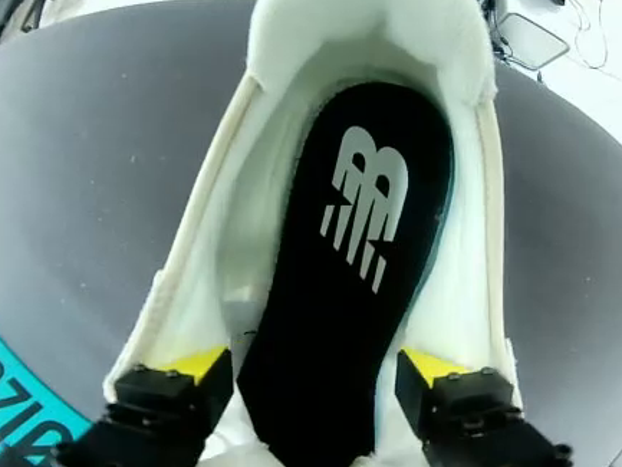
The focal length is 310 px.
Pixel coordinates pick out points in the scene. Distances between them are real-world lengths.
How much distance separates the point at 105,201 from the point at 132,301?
7.2 cm

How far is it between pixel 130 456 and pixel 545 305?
22.4 centimetres

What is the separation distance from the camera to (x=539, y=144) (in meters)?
0.14

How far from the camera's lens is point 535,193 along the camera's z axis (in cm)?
14.7

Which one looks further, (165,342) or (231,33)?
(231,33)

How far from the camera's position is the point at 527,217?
0.490ft

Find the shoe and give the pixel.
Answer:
(368,7)

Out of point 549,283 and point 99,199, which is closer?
point 549,283

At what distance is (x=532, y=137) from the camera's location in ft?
0.47

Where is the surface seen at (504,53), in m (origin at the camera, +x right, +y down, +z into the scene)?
(0.594, -0.559, 0.667)

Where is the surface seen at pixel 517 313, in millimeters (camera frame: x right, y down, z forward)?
(132, 50, 156)

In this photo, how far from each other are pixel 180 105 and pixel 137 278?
0.12 metres

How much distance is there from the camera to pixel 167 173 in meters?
0.17

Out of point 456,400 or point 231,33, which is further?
point 231,33

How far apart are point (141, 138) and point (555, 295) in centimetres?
29.3

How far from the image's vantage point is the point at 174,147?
16.7cm

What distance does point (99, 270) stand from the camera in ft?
0.60

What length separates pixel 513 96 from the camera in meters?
0.14
